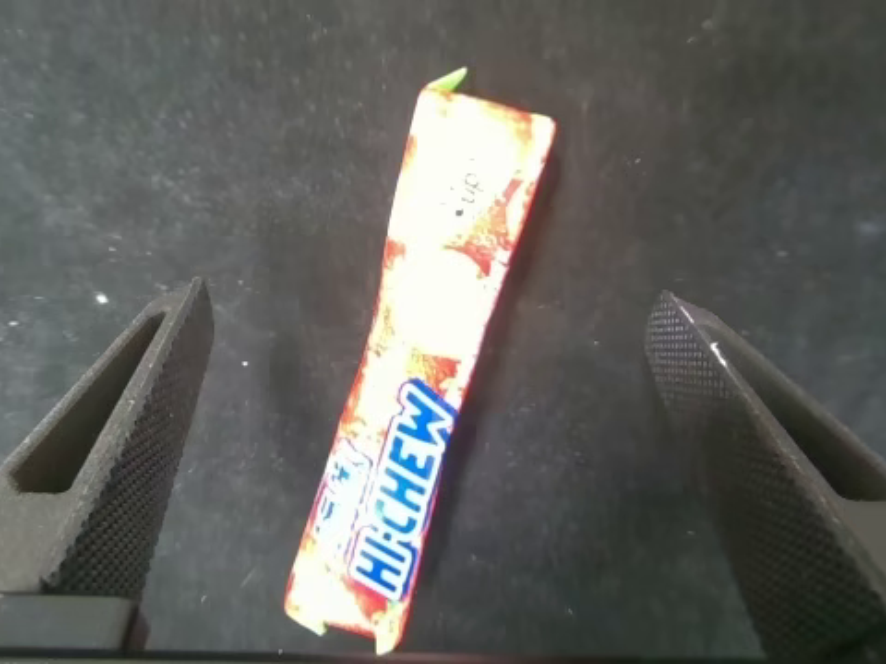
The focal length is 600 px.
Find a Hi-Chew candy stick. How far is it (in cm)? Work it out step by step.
Location: (475, 148)
Opposite edges: (331, 624), (490, 102)
Span in the image = √((490 - 331)² + (624 - 102)²) = 546 px
Actual span ≈ 12.4 cm
Distance from the camera = focal length · actual span / span in the image = 600 · 12.4 / 546 = 13.6 cm
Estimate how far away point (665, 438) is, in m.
0.149
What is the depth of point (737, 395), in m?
0.096
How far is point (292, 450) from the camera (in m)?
0.154
